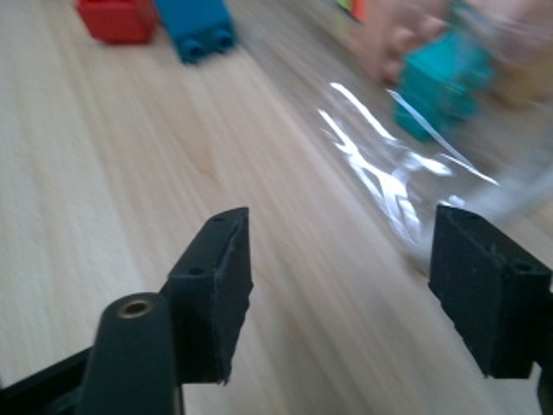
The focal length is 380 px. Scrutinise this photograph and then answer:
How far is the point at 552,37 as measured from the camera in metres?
0.133

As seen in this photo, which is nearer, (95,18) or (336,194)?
(336,194)

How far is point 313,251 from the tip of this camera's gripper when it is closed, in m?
0.027

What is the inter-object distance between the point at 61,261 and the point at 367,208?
4.53 inches

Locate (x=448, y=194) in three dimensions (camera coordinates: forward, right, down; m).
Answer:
(0.141, 0.067, -0.005)

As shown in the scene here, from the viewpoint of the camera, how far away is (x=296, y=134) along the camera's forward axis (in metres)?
0.167

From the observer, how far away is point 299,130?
0.168 metres

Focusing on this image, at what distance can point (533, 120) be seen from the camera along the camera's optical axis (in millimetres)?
156

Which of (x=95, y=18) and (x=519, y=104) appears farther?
(x=95, y=18)

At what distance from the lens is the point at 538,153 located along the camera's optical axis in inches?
5.72

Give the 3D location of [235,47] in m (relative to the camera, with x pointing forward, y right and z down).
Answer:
(0.204, -0.021, -0.086)

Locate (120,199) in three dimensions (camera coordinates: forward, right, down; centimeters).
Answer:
(15.7, -6.2, -0.3)

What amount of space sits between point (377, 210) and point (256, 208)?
1.84 inches

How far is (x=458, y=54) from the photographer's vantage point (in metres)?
0.134

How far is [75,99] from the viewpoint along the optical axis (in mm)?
193

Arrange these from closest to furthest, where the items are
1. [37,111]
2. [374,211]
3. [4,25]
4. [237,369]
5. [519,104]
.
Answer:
1. [237,369]
2. [374,211]
3. [519,104]
4. [37,111]
5. [4,25]

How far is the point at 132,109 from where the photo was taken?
7.30 inches

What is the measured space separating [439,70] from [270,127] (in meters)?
0.074

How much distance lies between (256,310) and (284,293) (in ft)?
0.035

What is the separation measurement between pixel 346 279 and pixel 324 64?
4.54 inches

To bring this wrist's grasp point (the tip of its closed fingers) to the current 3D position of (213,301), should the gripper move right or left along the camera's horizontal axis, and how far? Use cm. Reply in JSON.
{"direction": "left", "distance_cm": 3.0}

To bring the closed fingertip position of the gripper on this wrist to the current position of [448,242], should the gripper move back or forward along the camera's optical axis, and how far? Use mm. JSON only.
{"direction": "back", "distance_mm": 26}

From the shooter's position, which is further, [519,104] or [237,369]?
[519,104]

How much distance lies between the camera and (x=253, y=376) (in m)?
0.115

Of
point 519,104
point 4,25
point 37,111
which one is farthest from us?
point 4,25

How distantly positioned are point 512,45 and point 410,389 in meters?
0.123

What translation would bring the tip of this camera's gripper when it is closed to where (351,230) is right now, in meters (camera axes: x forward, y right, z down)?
(0.027, 0.009, 0.002)
